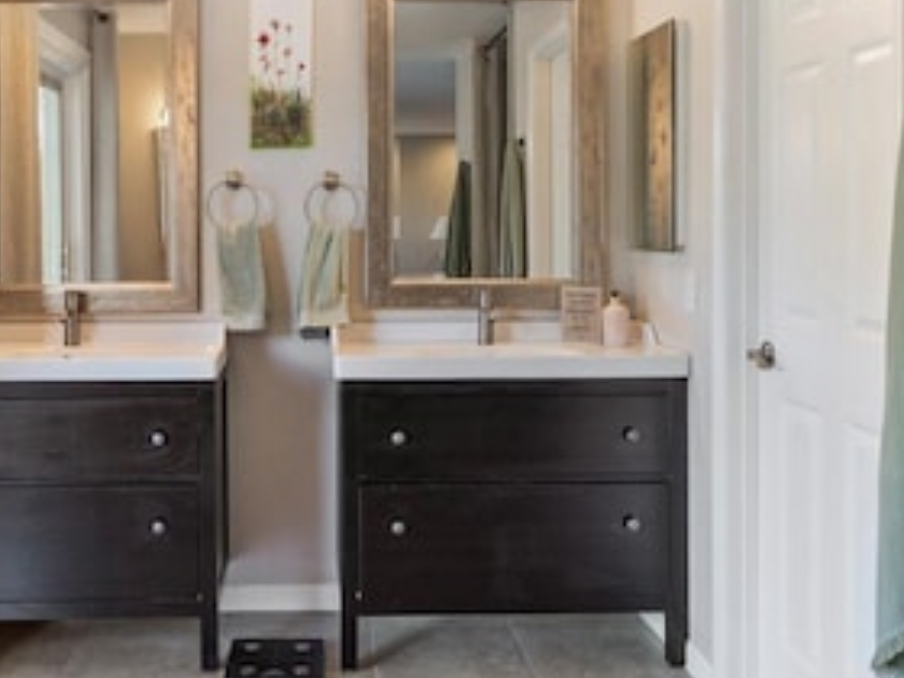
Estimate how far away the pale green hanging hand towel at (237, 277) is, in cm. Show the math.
Opposite edges: (238, 223), (246, 333)
True size ≈ 34.7 cm
Size in the image = sqrt((246 - 238)^2 + (333 - 223)^2) = 110 px
Focal length ≈ 980 px
Distance = focal length * true size / size in the image = 980 * 34.7 / 110 = 309.1 cm
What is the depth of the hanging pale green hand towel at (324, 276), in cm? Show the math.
Opposite edges: (328, 202), (321, 334)
True size ≈ 41.4 cm
Size in the image = sqrt((328 - 321)^2 + (334 - 202)^2) = 132 px
Distance = focal length * true size / size in the image = 980 * 41.4 / 132 = 307.4 cm
